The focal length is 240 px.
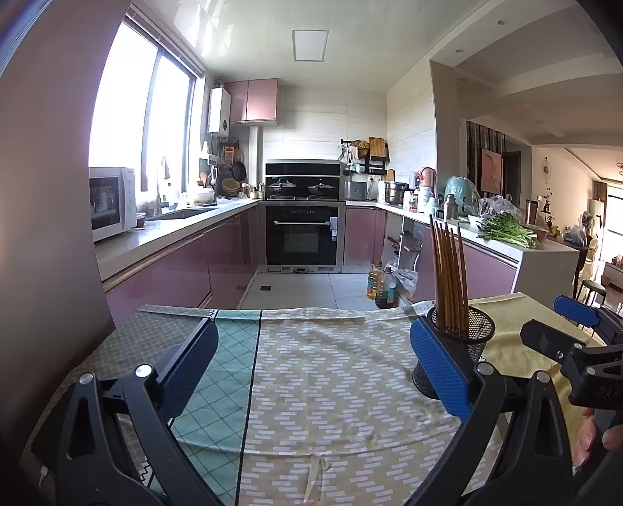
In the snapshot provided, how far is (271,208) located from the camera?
2.375 metres

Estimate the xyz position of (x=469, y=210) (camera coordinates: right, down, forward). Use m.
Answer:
(1.160, -0.308, 1.494)

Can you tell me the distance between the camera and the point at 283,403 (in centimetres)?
22.9

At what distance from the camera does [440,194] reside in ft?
5.677

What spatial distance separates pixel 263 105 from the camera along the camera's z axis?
7.579 ft

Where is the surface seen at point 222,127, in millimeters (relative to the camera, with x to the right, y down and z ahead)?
(-957, -1303, 2141)

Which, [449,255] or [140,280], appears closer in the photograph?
[449,255]

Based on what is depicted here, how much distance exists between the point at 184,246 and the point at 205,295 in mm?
315

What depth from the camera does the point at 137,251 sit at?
1.755 ft

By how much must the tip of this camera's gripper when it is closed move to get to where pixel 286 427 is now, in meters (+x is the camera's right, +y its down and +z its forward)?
(-0.027, 0.145, 0.067)

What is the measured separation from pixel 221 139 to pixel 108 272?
2479mm

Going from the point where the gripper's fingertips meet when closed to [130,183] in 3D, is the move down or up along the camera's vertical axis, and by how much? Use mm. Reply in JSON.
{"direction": "up", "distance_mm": 291}

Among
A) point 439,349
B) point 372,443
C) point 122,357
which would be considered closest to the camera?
point 439,349

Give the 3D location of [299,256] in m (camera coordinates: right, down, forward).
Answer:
(-0.146, 0.051, 2.531)

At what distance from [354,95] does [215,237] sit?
8.373 feet

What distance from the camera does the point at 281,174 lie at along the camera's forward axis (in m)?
2.630

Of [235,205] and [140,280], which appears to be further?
[235,205]

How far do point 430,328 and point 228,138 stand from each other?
302.5 centimetres

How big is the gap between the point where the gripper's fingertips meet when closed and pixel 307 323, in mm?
270

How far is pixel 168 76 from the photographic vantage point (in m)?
1.336

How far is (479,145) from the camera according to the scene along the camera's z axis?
2799mm

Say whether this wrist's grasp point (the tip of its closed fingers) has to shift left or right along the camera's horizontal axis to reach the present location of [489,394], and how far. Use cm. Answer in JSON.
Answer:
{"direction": "right", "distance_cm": 5.4}

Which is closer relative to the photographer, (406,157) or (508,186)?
(406,157)

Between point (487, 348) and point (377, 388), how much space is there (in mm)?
211

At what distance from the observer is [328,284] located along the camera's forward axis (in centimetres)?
233.8

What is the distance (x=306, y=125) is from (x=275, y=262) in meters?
1.684

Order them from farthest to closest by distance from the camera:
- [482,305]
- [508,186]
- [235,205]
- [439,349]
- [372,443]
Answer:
1. [508,186]
2. [235,205]
3. [482,305]
4. [372,443]
5. [439,349]
